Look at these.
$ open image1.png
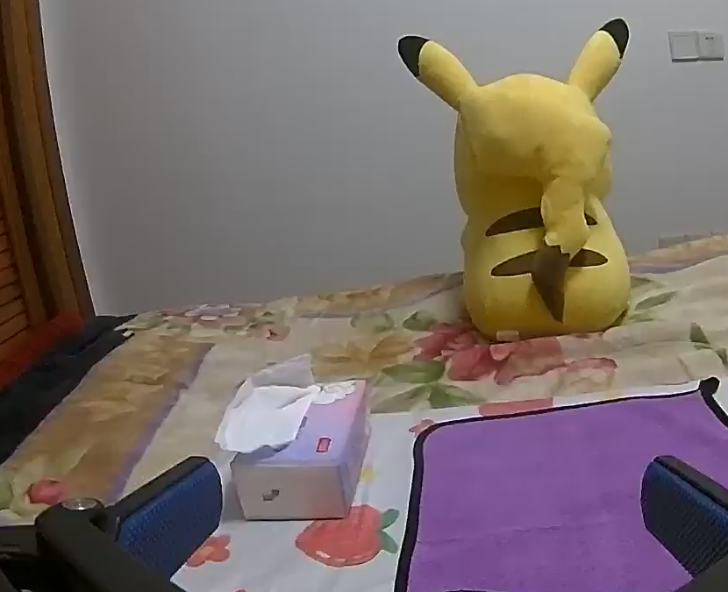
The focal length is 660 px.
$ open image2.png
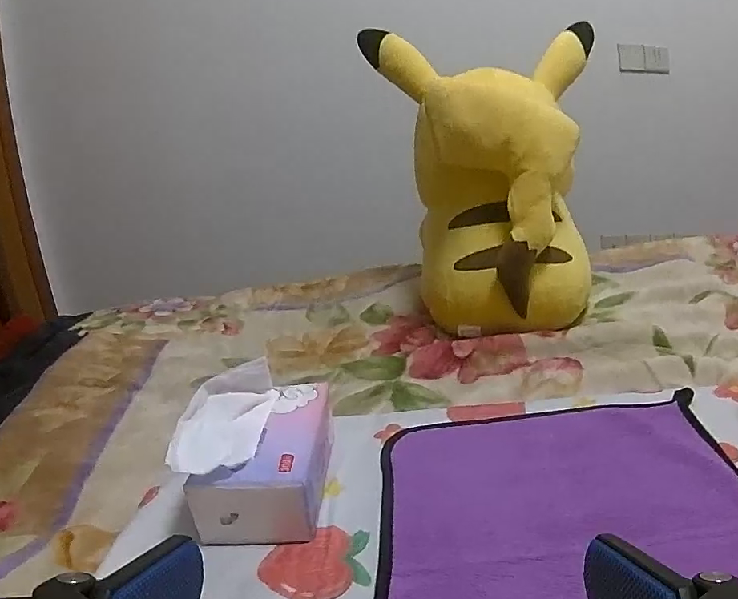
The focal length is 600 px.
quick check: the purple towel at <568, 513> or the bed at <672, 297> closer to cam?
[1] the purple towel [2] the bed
1
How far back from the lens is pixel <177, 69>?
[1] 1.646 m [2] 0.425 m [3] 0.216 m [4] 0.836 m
1
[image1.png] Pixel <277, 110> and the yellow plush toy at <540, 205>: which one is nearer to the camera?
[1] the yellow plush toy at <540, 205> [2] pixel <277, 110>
1
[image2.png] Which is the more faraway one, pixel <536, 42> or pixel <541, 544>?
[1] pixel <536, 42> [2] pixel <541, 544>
1
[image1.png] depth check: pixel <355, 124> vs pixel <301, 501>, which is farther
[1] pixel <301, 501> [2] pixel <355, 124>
2
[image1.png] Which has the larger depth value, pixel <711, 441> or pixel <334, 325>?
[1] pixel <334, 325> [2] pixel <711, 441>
1
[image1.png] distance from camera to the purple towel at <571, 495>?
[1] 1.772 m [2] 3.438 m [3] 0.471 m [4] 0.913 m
3
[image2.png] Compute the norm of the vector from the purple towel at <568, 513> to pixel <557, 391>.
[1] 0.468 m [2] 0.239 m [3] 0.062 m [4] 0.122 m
2
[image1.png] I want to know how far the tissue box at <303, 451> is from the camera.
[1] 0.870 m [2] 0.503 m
2
